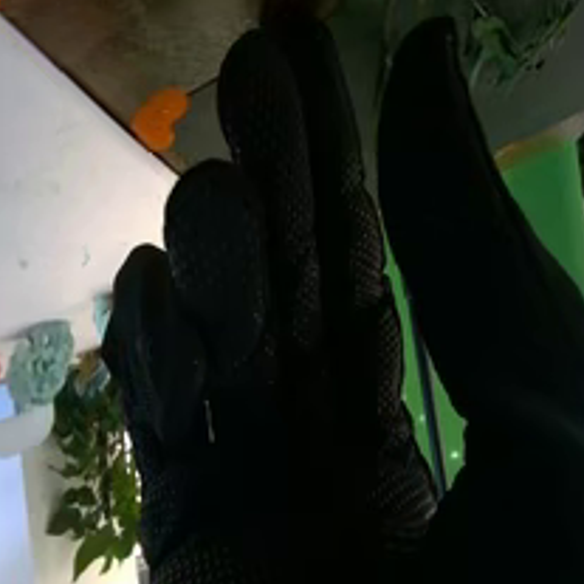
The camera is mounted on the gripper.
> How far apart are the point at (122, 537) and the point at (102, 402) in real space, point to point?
73.5 centimetres
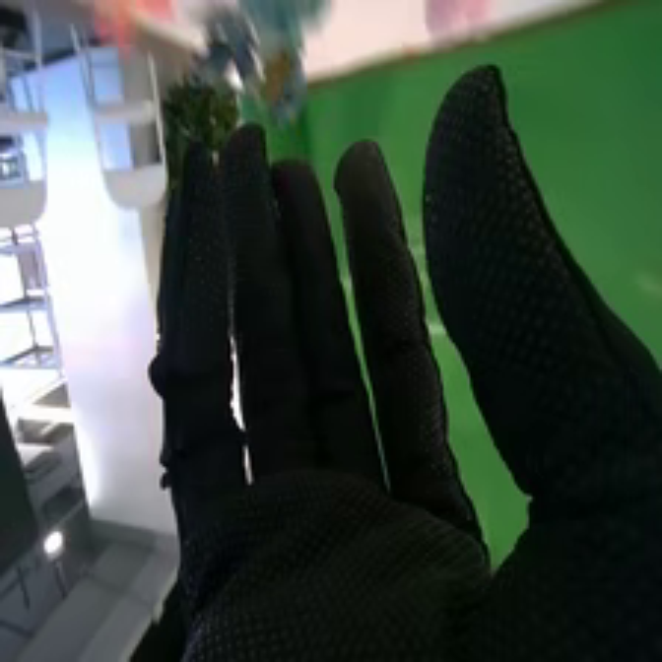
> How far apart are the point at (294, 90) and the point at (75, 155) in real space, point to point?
317.3 centimetres
